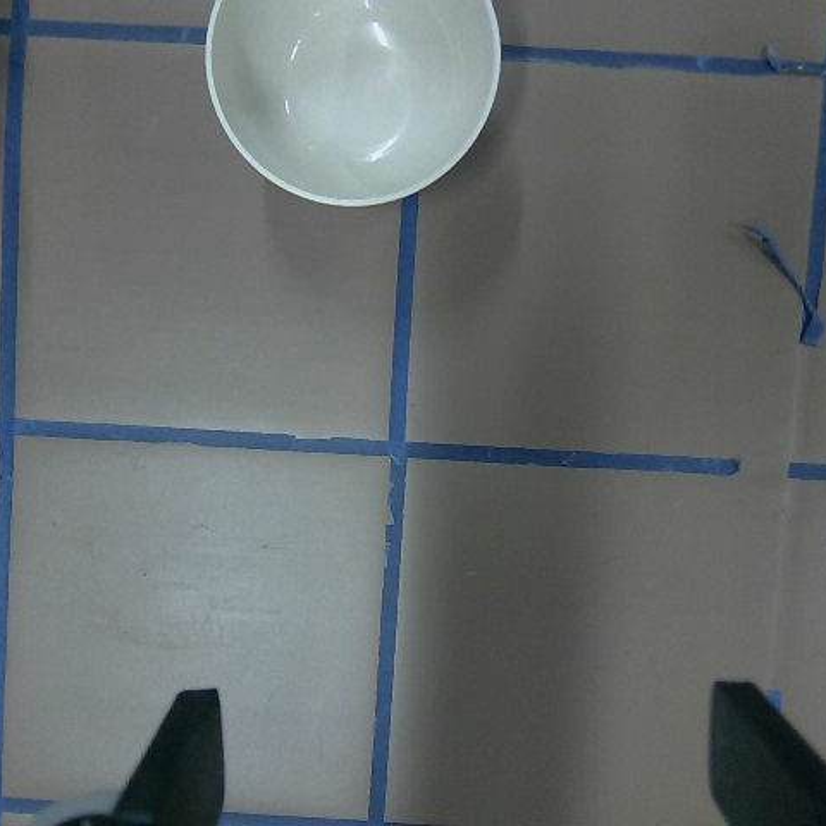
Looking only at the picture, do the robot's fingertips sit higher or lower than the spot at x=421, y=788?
higher
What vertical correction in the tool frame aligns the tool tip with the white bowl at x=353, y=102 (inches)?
8in up
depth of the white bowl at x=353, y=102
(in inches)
about 18in
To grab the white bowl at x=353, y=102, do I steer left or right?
left
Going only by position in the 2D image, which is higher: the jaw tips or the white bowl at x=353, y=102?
the white bowl at x=353, y=102
